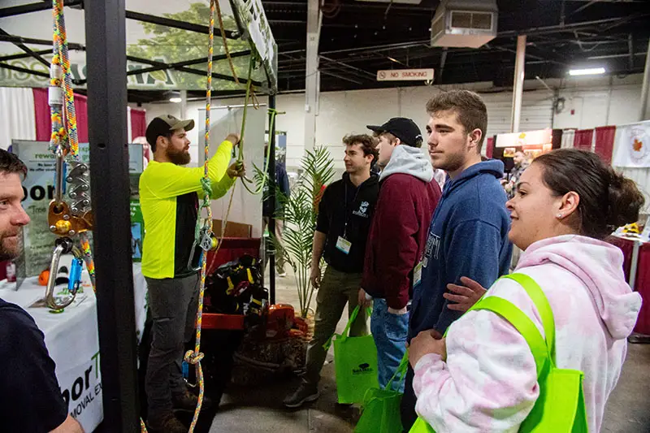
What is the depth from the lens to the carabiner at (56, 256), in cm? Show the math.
Edge pixels: (68, 238), (55, 311)
True size across the view ≈ 16.0 cm
Size in the image = √((68 − 55)² + (311 − 238)²) = 74 px
Focal length ≈ 390 px
Distance from the camera = focal length × true size ÷ size in the image = 390 × 16.0 ÷ 74 = 84.3 cm
